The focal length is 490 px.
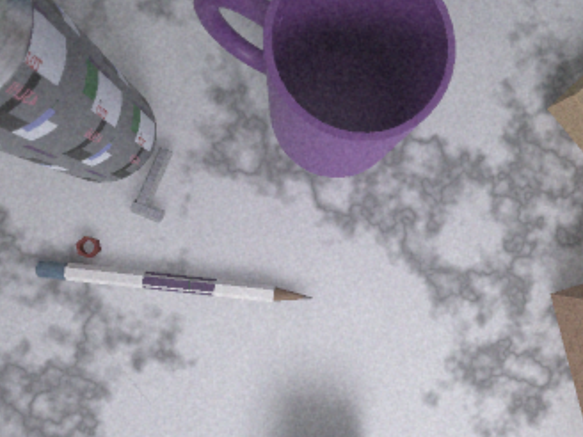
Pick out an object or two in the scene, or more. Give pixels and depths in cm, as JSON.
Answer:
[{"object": "mug", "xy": [342, 54], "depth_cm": 26.9}, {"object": "nut", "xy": [80, 247], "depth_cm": 26.2}, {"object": "pencil", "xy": [162, 281], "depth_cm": 25.7}, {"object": "hex key", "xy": [150, 189], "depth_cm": 26.1}]

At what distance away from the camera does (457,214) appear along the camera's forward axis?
0.880ft

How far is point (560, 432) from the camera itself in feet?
0.856

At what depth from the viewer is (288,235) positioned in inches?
10.50

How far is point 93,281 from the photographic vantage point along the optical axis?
0.258 metres
